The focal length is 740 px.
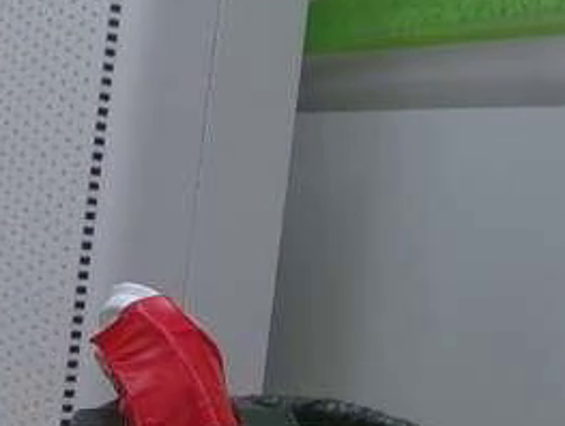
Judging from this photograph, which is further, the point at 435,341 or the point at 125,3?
the point at 435,341

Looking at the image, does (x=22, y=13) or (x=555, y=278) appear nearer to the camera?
(x=22, y=13)

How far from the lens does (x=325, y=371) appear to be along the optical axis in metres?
0.999

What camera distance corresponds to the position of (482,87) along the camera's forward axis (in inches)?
36.47

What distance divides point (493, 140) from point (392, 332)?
25.7 centimetres

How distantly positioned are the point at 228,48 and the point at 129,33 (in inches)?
4.49

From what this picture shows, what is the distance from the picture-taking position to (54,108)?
679 mm

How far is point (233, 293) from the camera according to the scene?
78.2cm

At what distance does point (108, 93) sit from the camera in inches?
25.54

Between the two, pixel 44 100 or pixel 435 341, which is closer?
pixel 44 100

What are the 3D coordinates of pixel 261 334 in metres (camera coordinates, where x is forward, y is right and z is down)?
(0.835, -0.027, 0.133)

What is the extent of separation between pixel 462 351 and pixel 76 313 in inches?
18.51

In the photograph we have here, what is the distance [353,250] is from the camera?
998 mm

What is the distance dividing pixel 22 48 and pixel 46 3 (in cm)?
5.4

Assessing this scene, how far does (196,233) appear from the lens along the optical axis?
0.720m

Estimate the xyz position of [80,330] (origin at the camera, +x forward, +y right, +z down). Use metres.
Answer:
(0.631, -0.176, 0.101)

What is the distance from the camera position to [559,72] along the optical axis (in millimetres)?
880

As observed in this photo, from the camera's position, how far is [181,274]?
0.707 m

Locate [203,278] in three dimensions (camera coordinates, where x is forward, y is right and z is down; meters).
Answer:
(0.736, -0.080, 0.063)

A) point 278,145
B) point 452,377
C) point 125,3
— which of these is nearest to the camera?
point 125,3

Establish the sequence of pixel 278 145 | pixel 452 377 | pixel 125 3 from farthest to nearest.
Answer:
1. pixel 452 377
2. pixel 278 145
3. pixel 125 3

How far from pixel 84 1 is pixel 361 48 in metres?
0.461

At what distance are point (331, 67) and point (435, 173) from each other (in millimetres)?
217
